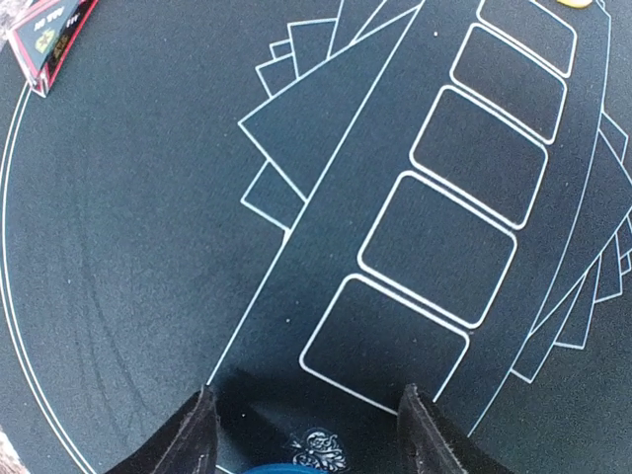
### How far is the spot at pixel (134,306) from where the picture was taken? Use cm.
10.2cm.

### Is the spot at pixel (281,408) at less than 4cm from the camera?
No.

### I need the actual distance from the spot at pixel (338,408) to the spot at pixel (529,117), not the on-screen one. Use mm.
That's roughly 120mm.

